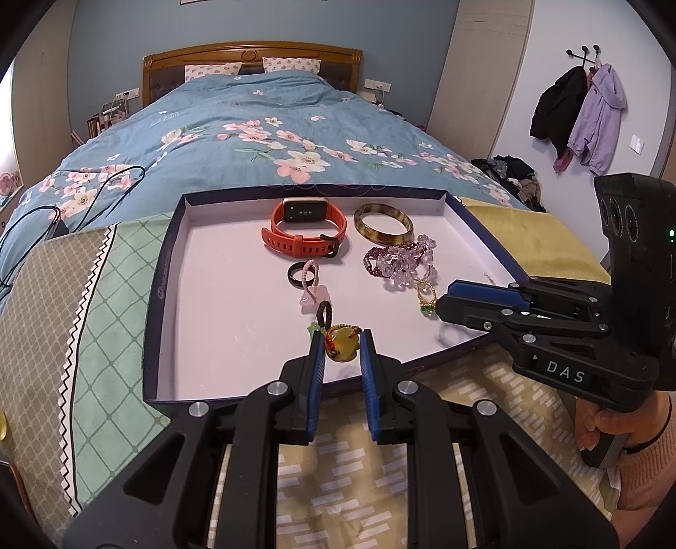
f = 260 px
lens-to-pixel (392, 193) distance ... 0.278 metres
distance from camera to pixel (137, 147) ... 0.587 metres
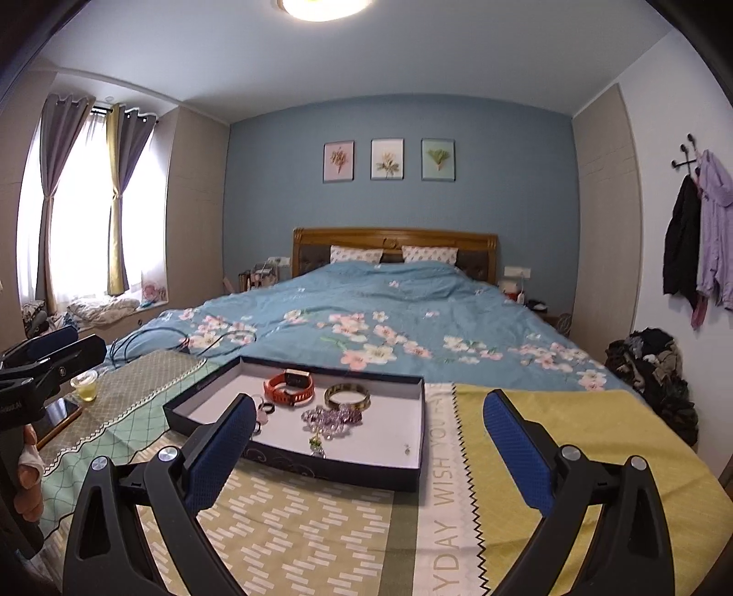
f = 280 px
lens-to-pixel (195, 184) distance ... 2.180 metres
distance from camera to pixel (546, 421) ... 0.304 metres
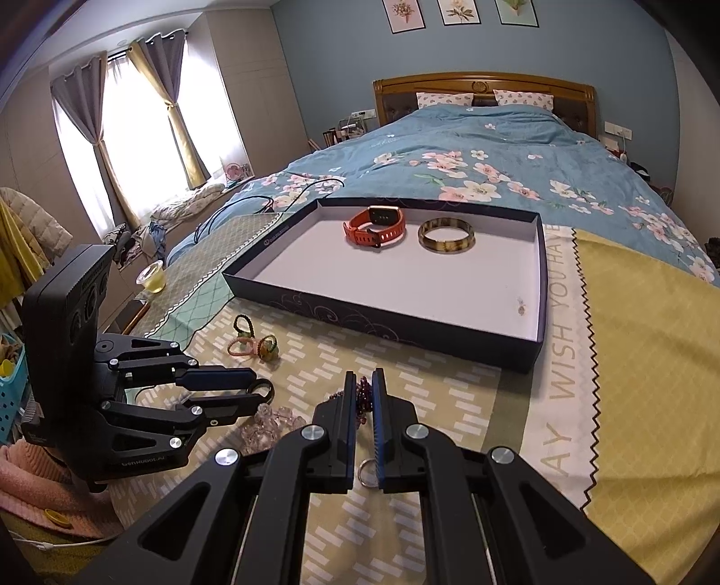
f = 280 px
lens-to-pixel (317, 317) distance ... 0.229 metres
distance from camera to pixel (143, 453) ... 0.090 metres
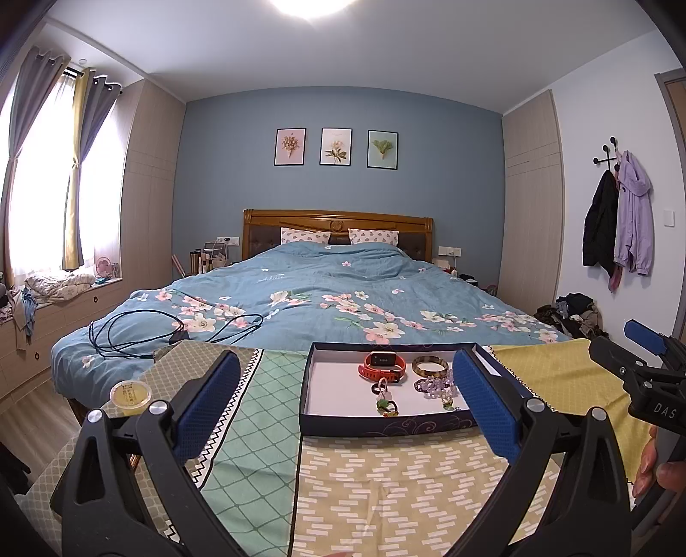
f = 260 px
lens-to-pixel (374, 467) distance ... 0.208 metres
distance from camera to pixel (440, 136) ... 2.325 metres
